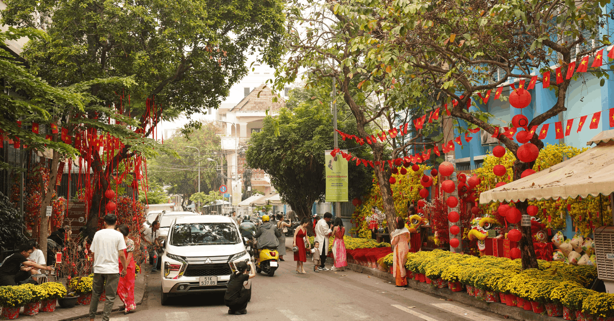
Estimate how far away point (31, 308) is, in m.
8.867
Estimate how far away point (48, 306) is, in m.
9.219
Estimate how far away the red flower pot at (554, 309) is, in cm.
775.4
